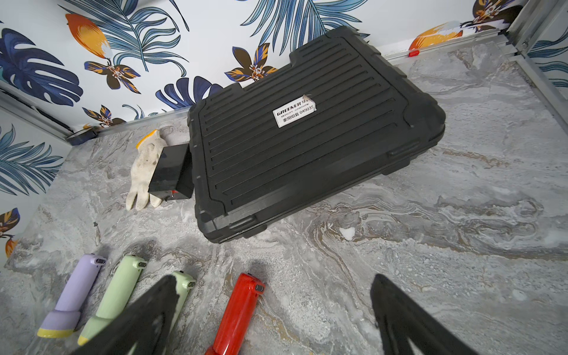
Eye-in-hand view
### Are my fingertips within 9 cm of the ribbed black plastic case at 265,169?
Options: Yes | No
No

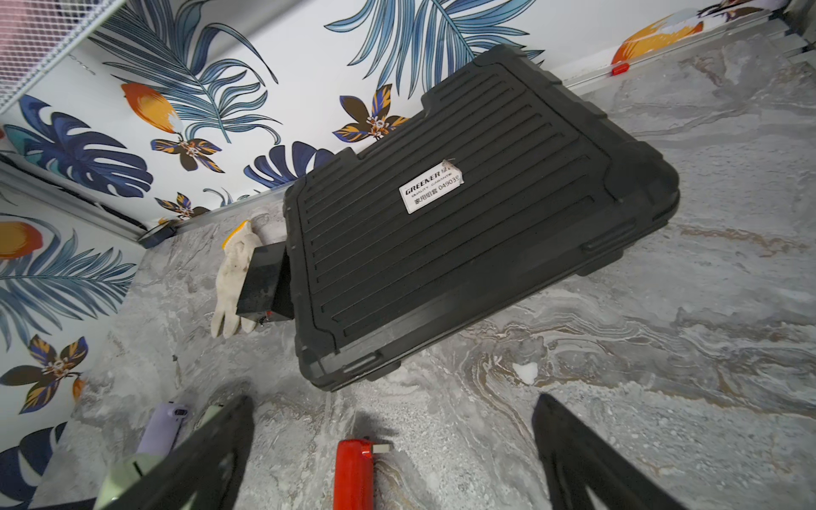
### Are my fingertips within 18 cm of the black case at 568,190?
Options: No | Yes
No

